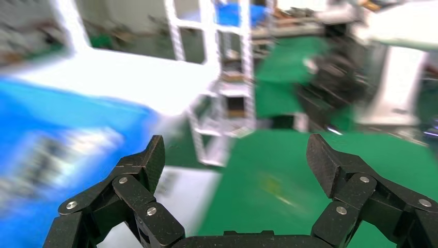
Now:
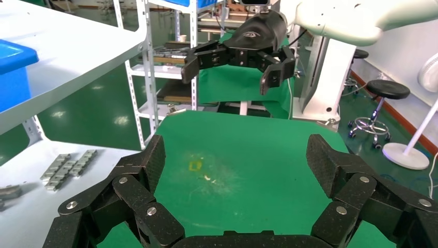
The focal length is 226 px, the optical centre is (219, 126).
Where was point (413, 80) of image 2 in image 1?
out of view
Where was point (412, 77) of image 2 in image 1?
out of view
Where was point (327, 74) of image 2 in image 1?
[396, 73]
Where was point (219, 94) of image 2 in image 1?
[276, 106]
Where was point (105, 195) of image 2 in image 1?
on the gripper
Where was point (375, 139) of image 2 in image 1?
out of view
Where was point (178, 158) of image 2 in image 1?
[253, 179]
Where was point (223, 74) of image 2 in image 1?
[279, 86]
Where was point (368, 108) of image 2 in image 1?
out of view
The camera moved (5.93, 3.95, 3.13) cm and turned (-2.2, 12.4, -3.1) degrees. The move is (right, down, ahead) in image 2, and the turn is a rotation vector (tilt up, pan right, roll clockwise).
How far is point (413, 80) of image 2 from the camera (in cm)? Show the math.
Same point in image 1: out of view, so can't triangulate
Depth by eye: about 232.5 cm
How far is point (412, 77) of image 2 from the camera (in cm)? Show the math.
Same point in image 1: out of view, so can't triangulate
Depth by eye: about 234.8 cm
